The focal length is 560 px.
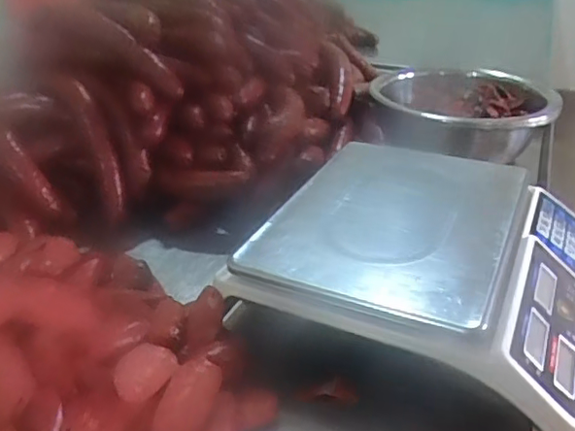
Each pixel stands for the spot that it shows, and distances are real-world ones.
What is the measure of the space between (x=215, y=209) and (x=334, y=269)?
0.941 feet

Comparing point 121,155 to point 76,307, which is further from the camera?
point 121,155

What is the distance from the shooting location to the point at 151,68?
29.11 inches

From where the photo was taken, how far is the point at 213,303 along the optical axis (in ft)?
1.72

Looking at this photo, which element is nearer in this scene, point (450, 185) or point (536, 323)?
point (536, 323)

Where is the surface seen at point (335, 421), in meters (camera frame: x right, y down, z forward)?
(0.040, 0.173, 0.473)

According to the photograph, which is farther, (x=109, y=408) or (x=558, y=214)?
(x=558, y=214)

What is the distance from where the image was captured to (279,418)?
464 mm

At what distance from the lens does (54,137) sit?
0.77 m

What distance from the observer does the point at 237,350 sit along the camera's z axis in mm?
506

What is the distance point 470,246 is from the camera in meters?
0.53

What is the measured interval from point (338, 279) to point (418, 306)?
71mm

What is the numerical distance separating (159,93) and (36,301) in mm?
390

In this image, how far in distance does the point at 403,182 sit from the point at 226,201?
0.24m

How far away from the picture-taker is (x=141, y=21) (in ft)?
2.47

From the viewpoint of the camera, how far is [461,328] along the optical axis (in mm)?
434

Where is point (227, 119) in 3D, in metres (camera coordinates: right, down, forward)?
(-0.078, -0.125, 0.733)

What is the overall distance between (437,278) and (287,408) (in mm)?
168

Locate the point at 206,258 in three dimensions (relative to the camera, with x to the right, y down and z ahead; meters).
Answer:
(-0.101, 0.054, 0.698)

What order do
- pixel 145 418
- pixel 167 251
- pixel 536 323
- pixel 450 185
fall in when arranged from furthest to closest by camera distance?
pixel 167 251, pixel 450 185, pixel 536 323, pixel 145 418

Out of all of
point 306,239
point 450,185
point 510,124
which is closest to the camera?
point 306,239

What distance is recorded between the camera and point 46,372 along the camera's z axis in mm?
416

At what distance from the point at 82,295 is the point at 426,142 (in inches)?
23.67
